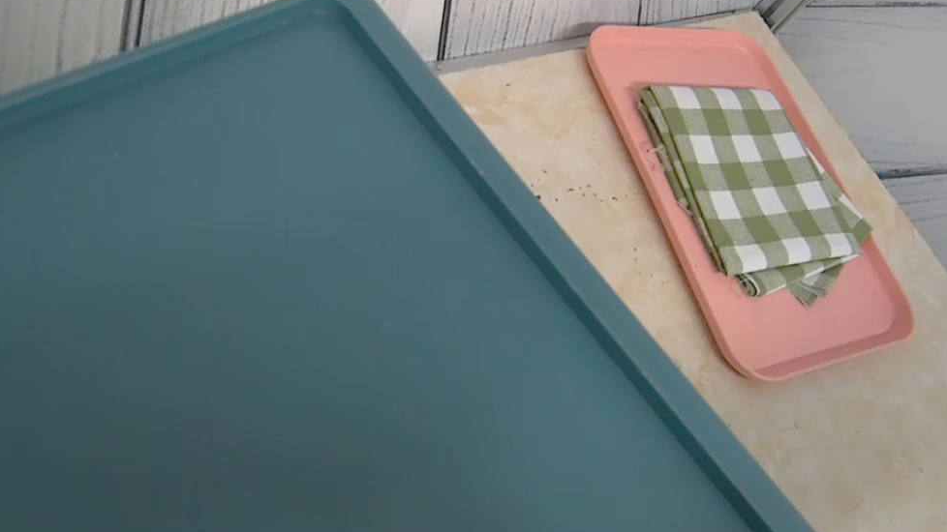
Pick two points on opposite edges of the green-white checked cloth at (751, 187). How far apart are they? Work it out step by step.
Real span ≈ 19.6 cm
Opposite edges: (678, 86), (826, 291)
Span in the image = √((826 − 678)² + (291 − 86)²) = 253 px
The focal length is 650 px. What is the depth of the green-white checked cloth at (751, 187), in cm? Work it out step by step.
Distance from the camera = focal length × real span ÷ span in the image = 650 × 19.6 ÷ 253 = 50.4 cm
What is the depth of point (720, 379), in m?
0.458
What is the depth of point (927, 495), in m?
0.481
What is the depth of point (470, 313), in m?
0.149
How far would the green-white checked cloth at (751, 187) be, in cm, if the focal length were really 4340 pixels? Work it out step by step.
Distance from the camera = focal length × real span ÷ span in the image = 4340 × 19.6 ÷ 253 = 336.2 cm
